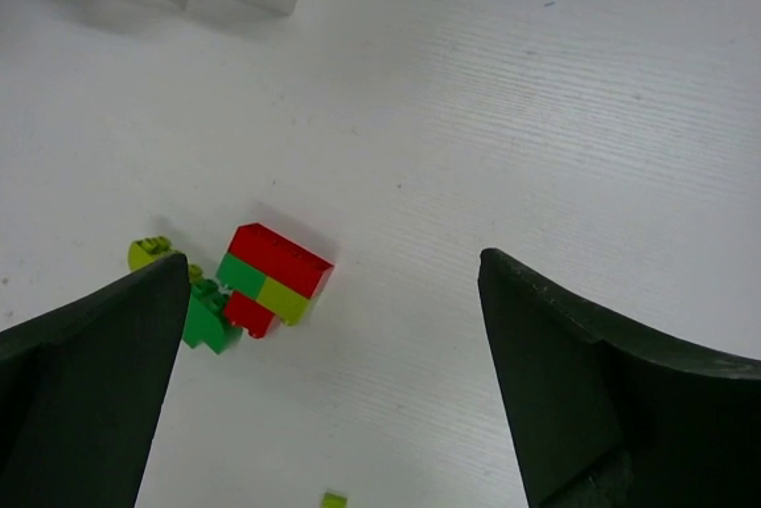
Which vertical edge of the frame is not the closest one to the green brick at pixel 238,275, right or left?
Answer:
right
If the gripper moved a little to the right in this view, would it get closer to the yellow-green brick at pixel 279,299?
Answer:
no
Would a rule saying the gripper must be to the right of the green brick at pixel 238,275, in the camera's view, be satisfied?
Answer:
yes
